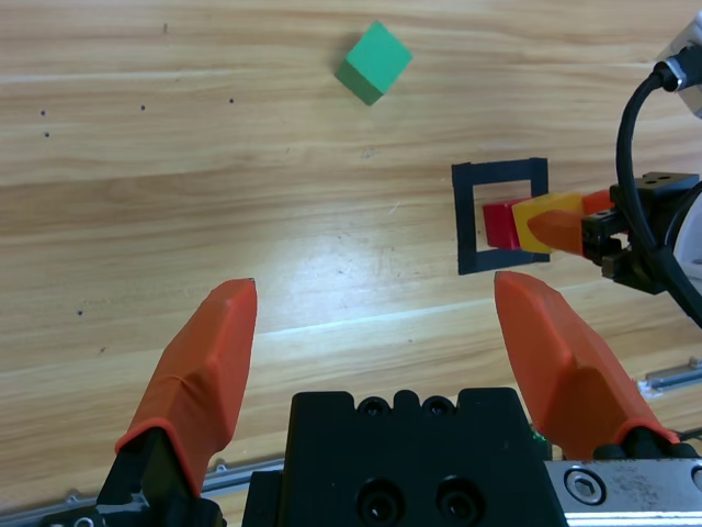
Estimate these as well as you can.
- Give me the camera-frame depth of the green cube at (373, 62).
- 32.8 cm
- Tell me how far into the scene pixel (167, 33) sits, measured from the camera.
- 32.9 cm
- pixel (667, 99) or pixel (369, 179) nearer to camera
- pixel (369, 179)
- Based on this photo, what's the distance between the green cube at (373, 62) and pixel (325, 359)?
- 25.0 cm
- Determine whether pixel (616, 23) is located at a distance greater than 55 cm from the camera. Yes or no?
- no
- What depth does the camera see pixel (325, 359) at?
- 38.7 cm
